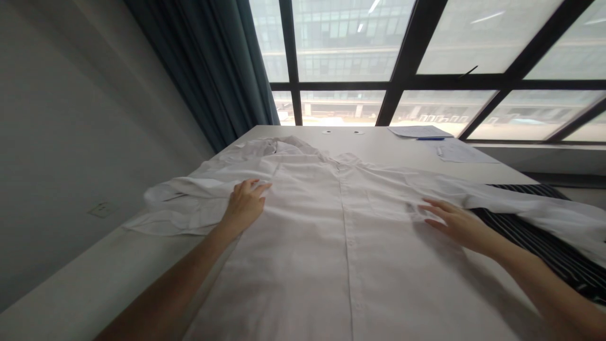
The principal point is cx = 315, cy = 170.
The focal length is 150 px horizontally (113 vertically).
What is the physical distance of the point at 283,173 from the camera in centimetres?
46.6

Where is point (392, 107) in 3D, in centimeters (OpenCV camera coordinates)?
(65.4, -70.6, 125.3)

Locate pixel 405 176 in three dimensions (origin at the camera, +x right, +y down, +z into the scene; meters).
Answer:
(0.315, 0.028, 0.513)

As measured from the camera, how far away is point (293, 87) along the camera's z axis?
118.6 centimetres

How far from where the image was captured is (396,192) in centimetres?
45.5

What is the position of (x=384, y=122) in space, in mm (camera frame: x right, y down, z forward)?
(640, -587, 1357)

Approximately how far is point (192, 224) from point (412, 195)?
1.919ft

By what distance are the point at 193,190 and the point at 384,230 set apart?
49.6 cm

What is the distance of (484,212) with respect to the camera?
0.37 meters

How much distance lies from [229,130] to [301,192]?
122.8 centimetres

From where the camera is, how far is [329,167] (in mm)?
532

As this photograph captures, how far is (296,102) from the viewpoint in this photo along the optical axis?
4.184 ft

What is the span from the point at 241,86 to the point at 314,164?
3.592ft

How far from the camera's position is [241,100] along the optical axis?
1.15 metres

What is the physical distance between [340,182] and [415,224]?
0.24 m

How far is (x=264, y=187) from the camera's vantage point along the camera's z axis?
345mm

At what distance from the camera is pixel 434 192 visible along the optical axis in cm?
45.0

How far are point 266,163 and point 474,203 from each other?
0.60m
